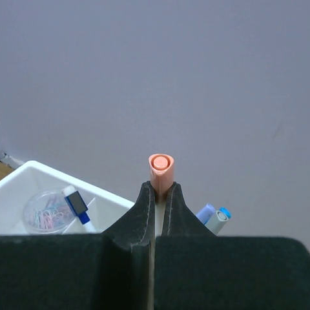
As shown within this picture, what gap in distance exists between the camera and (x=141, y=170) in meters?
0.467

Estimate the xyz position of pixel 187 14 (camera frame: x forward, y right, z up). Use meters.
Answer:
(0.283, 0.037, 0.158)

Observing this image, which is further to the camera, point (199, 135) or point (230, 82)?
point (199, 135)

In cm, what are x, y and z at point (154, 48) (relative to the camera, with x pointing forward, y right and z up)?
(32.5, 0.0, 13.7)

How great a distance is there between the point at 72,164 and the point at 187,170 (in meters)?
0.299

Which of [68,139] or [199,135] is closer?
[199,135]

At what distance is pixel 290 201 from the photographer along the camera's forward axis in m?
0.333

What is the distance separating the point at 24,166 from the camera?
30.6 centimetres

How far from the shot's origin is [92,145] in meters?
0.506

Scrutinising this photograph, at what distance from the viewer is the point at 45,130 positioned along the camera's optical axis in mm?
568

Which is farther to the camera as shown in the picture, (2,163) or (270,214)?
(2,163)

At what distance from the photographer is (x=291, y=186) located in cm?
32.1

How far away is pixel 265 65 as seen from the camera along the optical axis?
0.265 m

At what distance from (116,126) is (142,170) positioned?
90 millimetres

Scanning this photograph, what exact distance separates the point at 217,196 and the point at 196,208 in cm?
5.7

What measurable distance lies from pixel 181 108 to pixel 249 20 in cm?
13.7

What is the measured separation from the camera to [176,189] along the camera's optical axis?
0.425 ft
